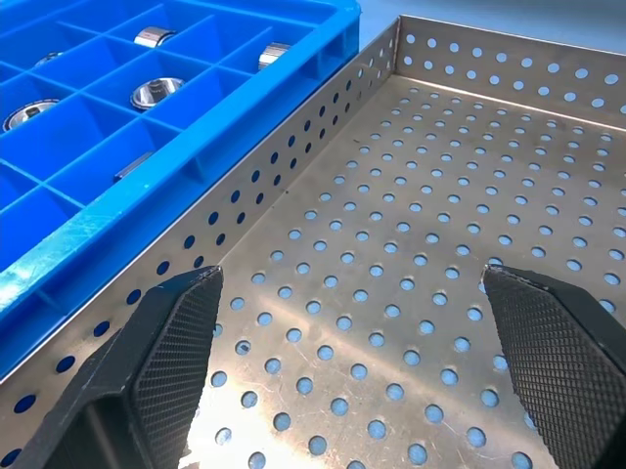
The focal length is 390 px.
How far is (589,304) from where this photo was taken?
0.240 feet

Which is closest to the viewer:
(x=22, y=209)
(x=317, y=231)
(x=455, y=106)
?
(x=22, y=209)

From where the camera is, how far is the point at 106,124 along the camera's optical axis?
0.229 metres

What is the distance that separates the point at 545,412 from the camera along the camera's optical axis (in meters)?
0.076

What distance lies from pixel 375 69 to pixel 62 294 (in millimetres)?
236

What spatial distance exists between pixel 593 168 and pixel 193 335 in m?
0.255

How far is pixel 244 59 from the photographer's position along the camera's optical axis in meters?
0.253

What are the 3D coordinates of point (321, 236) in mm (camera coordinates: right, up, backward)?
(8, -2, -215)

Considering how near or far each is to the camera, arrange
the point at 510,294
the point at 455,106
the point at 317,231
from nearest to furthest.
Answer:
the point at 510,294 → the point at 317,231 → the point at 455,106

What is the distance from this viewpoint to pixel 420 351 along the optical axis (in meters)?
0.171

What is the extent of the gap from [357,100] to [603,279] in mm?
179

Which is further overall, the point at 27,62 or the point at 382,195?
the point at 27,62

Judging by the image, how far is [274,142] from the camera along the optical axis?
0.659ft

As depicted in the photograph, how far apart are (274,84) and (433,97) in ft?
0.471

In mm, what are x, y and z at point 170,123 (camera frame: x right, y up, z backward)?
(-78, 63, -223)

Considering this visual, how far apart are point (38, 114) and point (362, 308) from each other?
0.655 ft

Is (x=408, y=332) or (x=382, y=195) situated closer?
(x=408, y=332)

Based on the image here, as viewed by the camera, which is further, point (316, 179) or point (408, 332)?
point (316, 179)

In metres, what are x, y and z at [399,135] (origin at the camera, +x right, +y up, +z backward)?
(0.063, 0.067, -0.264)

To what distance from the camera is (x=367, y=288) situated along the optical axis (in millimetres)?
193

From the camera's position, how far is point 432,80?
0.290m

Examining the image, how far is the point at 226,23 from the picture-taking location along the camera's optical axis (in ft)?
0.885

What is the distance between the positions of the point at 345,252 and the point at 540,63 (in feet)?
0.589
